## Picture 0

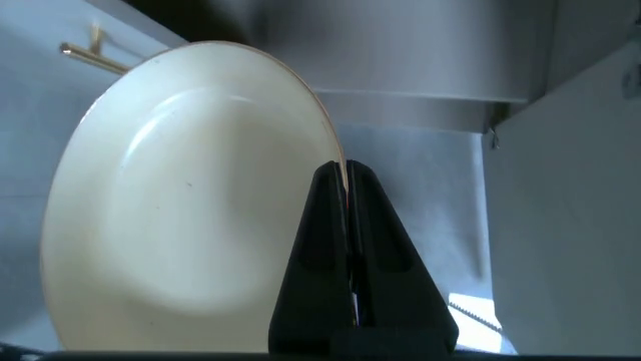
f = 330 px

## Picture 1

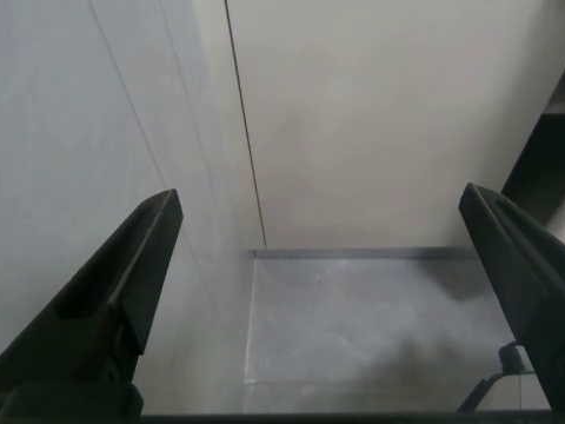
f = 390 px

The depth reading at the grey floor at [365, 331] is 29.0 inches.
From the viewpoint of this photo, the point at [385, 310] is 30.0 inches away.
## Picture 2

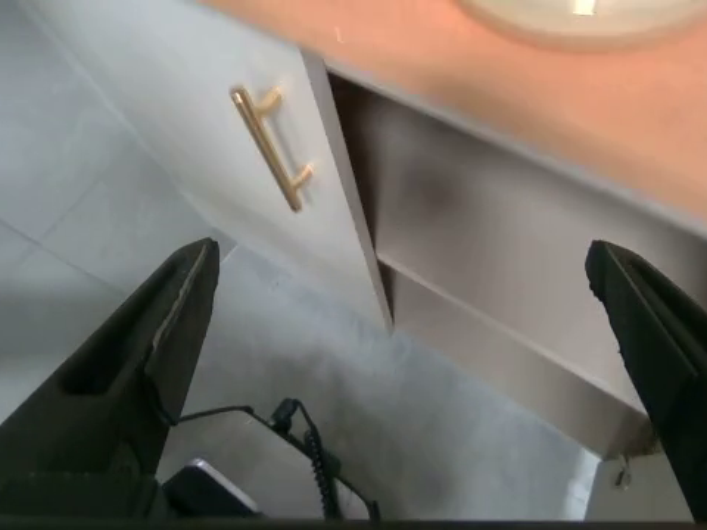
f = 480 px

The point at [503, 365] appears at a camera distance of 29.5 inches.
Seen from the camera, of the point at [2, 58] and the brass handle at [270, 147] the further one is the point at [2, 58].
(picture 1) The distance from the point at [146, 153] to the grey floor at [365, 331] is 23.6 inches.
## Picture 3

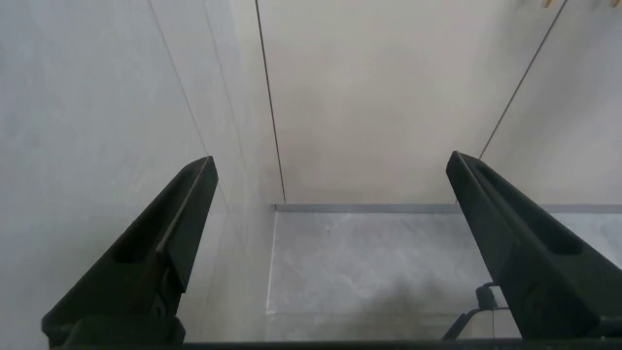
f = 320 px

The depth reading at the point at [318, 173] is 24.9 inches.
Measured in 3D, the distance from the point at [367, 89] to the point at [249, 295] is 14.8 inches.
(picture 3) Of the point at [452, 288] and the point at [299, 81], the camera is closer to the point at [299, 81].
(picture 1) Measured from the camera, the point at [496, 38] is 15.9 inches away.
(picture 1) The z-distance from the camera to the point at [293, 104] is 18.4 inches.
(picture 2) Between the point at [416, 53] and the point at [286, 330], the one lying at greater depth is the point at [286, 330].
